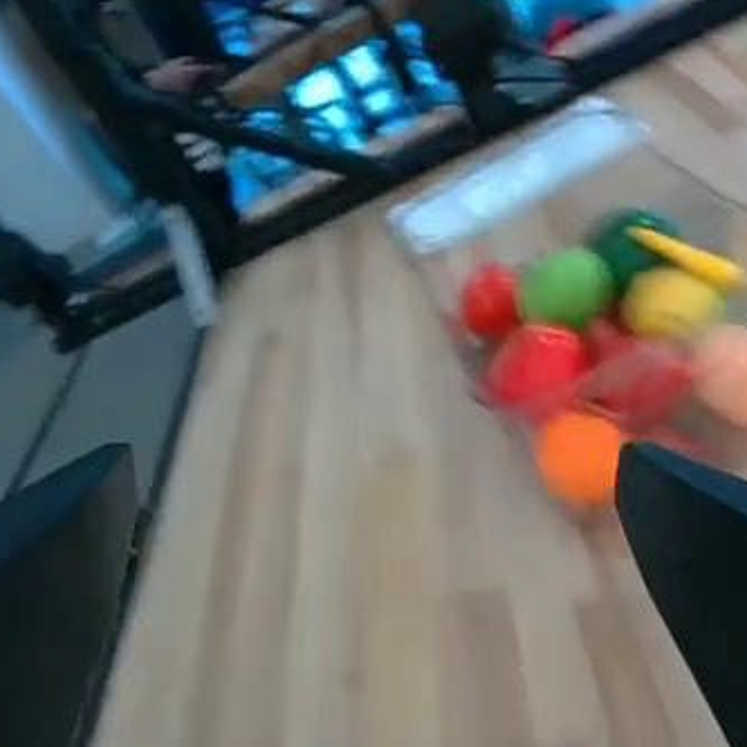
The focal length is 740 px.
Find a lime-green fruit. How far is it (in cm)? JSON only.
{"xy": [568, 277], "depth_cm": 44.7}
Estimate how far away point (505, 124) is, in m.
0.798
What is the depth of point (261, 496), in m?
0.542
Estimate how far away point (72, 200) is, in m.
3.891
